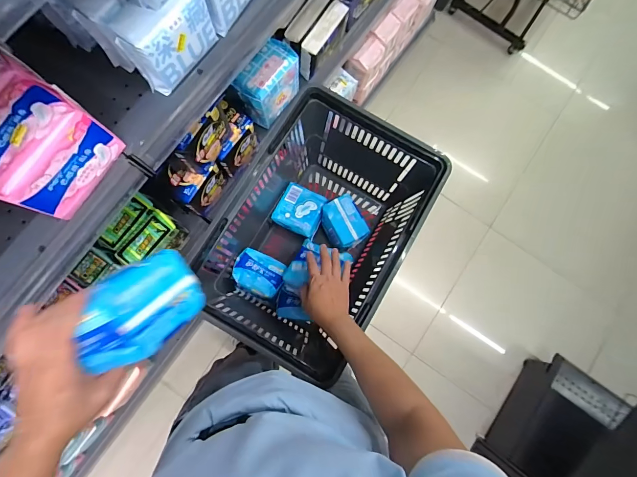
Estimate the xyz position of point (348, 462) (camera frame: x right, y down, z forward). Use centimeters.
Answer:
(2.1, 16.0, 23.1)

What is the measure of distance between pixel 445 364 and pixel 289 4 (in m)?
1.204

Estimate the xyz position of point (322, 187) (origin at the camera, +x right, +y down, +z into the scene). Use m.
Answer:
(0.010, -0.129, 0.841)

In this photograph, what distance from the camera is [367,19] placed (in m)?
0.846

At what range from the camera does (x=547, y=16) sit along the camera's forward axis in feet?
4.536

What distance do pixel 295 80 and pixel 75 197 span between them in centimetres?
52.8

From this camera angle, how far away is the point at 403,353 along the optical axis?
1.196m

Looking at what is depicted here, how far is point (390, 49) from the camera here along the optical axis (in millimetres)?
1078

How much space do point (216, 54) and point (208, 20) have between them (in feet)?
0.150

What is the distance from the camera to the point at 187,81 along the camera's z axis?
1.475 ft

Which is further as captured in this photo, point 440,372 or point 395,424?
point 440,372

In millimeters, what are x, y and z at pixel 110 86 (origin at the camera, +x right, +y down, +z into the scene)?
(-286, -209, 450)

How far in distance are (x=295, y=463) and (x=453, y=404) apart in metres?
1.120

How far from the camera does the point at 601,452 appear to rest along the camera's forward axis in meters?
0.730

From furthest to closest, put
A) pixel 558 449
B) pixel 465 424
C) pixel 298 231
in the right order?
pixel 465 424
pixel 558 449
pixel 298 231

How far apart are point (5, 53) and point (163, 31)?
0.562 ft

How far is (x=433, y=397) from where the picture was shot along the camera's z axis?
118.4 centimetres

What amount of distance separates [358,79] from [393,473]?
1.055 meters

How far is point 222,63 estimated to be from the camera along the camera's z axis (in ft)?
1.540

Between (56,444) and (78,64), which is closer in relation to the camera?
(56,444)

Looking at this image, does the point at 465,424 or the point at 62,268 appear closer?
the point at 62,268

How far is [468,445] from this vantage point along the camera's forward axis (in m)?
1.110

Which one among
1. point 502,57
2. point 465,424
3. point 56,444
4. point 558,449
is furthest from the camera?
point 502,57
